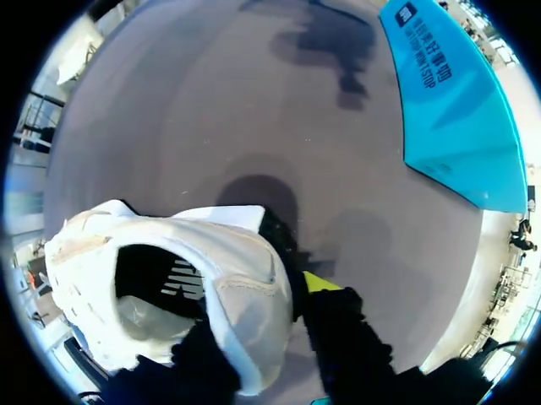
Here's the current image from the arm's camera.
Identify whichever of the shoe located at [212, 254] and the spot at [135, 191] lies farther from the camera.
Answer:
The spot at [135, 191]
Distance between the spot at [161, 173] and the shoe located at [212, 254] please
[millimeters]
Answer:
113 millimeters
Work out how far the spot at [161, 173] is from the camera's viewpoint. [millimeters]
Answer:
135 millimeters
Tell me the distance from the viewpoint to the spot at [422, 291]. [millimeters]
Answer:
178 millimeters
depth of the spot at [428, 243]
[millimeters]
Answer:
173 millimeters
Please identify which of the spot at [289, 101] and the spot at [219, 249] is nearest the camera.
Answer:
The spot at [219, 249]
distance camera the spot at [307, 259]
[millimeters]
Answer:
153 millimeters
